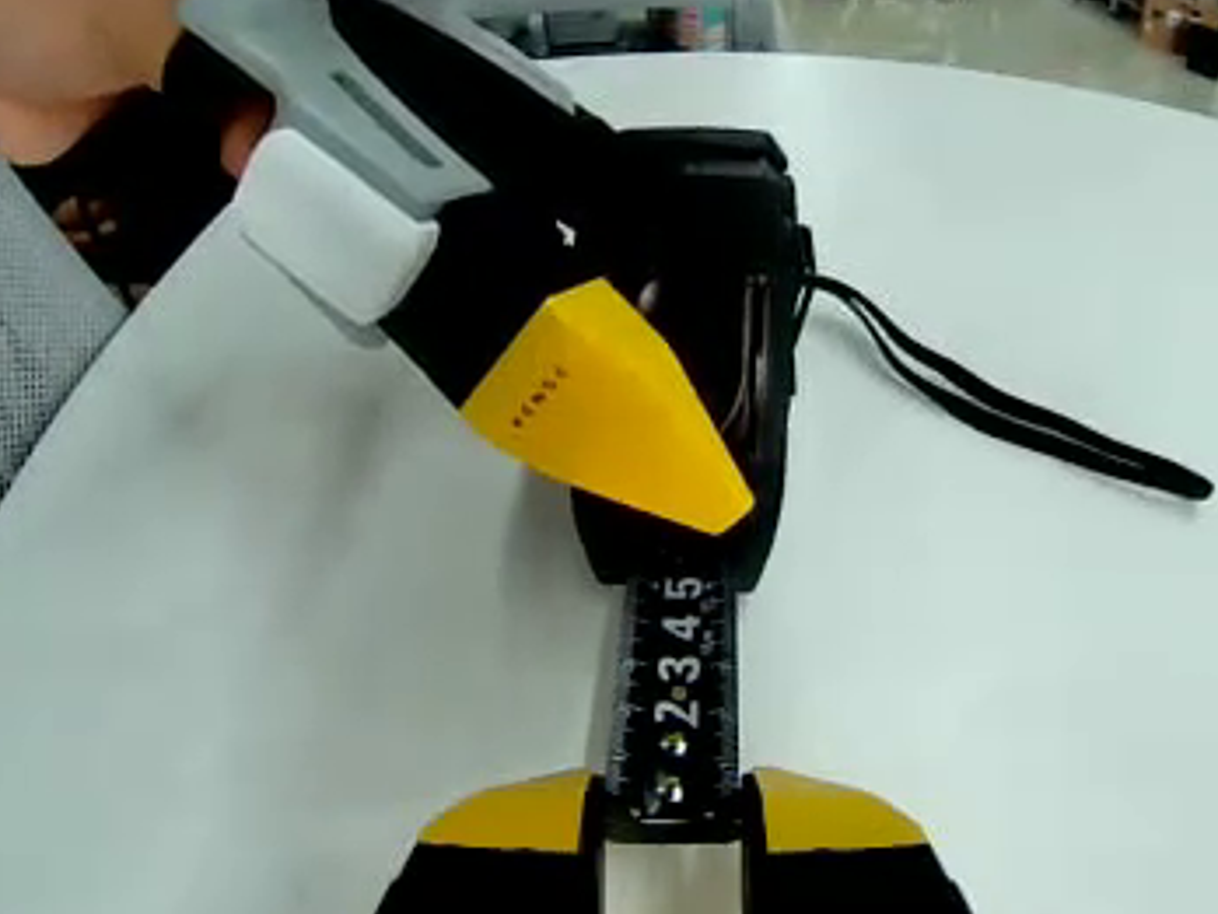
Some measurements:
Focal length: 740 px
the tape measure width estimate:
21 millimeters
the tape measure distance from viewpoint:
117 millimeters
